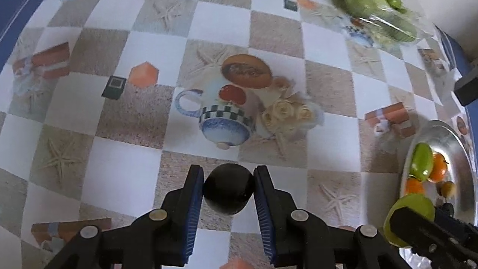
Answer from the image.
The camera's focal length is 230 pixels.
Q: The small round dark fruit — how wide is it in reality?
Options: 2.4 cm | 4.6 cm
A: 2.4 cm
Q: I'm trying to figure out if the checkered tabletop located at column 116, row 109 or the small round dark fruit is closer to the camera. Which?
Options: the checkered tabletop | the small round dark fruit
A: the small round dark fruit
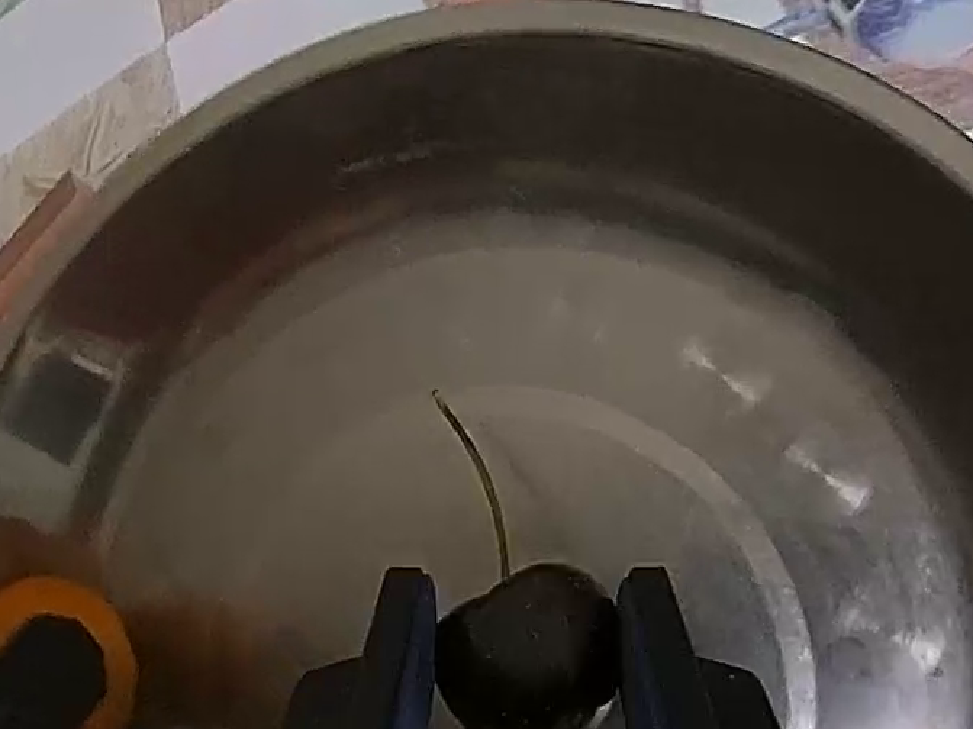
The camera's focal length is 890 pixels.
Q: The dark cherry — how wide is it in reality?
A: 2.8 cm
